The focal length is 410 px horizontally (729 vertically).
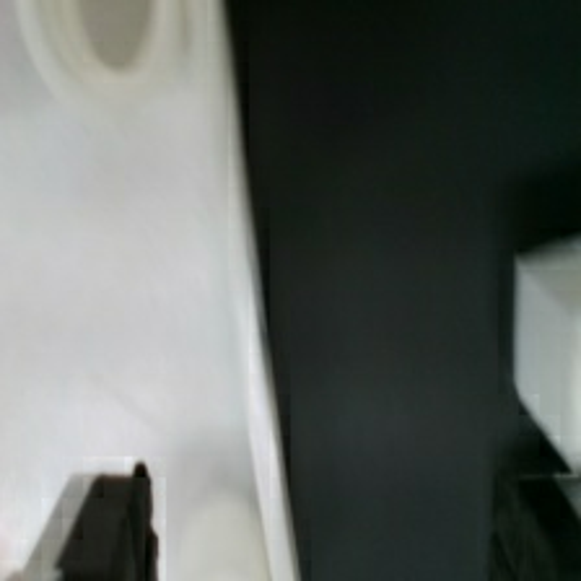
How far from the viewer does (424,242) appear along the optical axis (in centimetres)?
14.4

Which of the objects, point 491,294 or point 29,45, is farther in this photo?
point 491,294

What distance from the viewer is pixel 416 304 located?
149 mm

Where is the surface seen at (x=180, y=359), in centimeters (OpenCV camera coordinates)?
(-4.0, 1.4, 14.3)

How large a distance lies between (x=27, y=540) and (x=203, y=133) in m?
0.11

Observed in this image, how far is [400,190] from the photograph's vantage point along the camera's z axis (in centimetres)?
14.0

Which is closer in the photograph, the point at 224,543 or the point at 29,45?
the point at 29,45

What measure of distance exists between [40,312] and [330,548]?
0.381 feet

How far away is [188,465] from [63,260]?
5.8 centimetres

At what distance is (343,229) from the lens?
140 mm

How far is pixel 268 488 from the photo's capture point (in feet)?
0.51

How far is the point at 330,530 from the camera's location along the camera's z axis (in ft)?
0.54

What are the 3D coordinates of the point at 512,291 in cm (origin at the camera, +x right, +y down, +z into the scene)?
(8.0, 0.1, 15.1)

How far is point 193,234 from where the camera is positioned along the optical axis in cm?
13.5

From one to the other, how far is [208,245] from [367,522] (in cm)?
8.9

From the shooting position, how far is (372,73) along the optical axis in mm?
131

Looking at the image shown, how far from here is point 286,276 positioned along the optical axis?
14.1cm

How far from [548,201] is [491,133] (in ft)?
0.09

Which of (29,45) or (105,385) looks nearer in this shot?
(29,45)

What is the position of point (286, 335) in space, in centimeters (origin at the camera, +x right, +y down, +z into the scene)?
(-0.3, 1.0, 14.6)

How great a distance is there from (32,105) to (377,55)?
0.345ft
